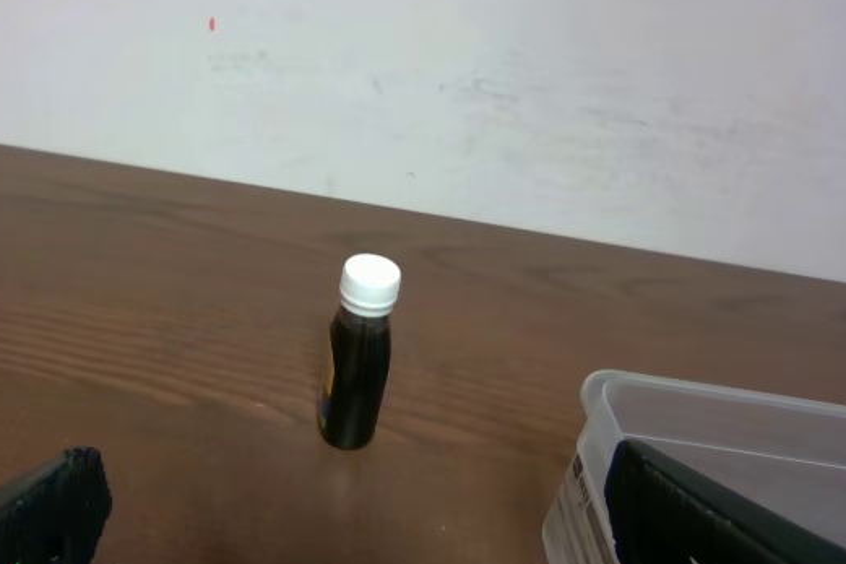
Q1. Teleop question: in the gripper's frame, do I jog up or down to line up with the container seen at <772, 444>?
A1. To aim directly at the container seen at <772, 444>, the end effector must shift, in its own frame, down.

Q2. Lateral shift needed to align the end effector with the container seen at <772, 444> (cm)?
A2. 20.3 cm to the right to line up with the container seen at <772, 444>.

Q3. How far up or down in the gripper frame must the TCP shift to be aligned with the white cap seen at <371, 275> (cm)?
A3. The gripper's vertical error to the white cap seen at <371, 275>, expressed in its own frame, is 3.9 cm down.

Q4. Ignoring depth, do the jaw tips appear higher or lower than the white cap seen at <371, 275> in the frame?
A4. In the frame, the jaw tips appear lower than the white cap seen at <371, 275>.

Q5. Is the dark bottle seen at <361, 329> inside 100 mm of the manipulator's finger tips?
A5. no

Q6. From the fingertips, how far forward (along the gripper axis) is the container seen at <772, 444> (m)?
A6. The container seen at <772, 444>: 0.119 m.

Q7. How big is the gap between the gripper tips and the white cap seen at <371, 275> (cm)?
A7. The white cap seen at <371, 275> is 17.2 cm away.

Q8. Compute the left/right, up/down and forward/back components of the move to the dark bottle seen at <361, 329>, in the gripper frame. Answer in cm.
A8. In the end effector's own frame, reaching the dark bottle seen at <361, 329> takes a move of 0.8 cm to the right, 6.6 cm down and 16.1 cm forward.

